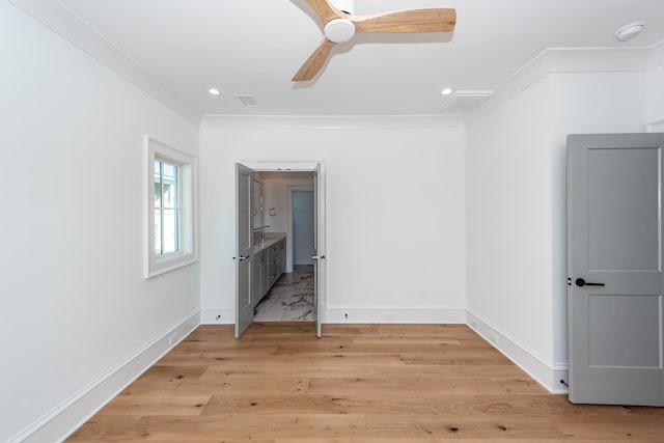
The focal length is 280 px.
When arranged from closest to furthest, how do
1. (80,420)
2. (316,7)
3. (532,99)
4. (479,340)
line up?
(316,7) → (80,420) → (532,99) → (479,340)

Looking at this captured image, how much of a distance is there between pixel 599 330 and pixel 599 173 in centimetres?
118

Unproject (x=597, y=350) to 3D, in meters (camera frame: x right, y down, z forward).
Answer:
(2.00, 0.97, 2.09)

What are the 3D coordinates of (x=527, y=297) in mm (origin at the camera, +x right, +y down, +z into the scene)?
(1797, 696, 2549)

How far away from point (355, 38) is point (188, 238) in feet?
9.39

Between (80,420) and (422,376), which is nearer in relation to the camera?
(80,420)

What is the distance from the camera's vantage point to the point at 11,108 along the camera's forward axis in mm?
1505

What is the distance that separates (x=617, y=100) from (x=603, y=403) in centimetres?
237

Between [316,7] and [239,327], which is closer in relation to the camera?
[316,7]

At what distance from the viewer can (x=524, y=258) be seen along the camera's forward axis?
2.59 meters

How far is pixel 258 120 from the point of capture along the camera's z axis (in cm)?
362

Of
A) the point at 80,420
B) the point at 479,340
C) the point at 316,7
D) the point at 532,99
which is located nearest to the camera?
the point at 316,7

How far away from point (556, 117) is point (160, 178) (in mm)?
3808

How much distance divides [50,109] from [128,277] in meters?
1.33

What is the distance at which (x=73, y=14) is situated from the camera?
5.80 feet

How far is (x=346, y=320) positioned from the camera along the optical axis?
144 inches

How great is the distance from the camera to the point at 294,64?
2.40m

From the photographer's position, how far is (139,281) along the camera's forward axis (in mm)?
2502

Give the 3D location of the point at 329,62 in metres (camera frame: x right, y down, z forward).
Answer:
(-0.02, -1.34, 2.34)

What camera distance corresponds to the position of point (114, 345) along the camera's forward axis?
2.21 m

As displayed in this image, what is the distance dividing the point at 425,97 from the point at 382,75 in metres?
0.74

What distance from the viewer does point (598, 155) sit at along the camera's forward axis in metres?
2.08

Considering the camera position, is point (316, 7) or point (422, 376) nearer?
point (316, 7)
